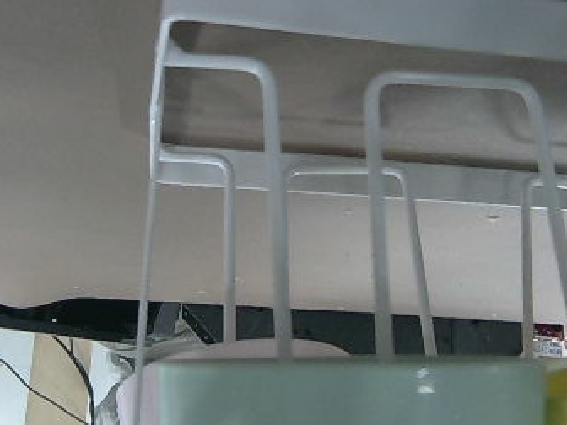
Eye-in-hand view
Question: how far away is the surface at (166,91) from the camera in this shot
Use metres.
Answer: about 0.228m

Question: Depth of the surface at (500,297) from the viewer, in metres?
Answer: about 0.670m

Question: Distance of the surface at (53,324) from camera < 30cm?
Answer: no

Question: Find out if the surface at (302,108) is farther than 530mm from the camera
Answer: no

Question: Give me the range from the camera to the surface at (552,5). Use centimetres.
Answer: about 16.5cm

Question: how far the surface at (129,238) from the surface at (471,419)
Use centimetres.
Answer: about 34.0cm

